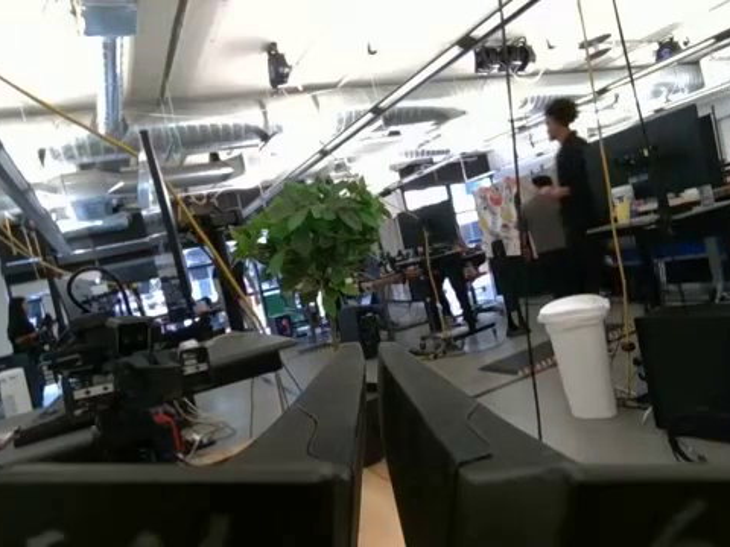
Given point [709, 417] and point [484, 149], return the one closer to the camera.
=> point [709, 417]
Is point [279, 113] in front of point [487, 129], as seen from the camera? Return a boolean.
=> true
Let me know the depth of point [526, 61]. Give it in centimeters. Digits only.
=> 524
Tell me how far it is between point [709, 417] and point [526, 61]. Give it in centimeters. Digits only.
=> 396
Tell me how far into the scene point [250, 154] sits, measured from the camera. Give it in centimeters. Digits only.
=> 539
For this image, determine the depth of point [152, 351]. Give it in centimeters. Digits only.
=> 58
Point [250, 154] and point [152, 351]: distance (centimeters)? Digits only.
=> 511
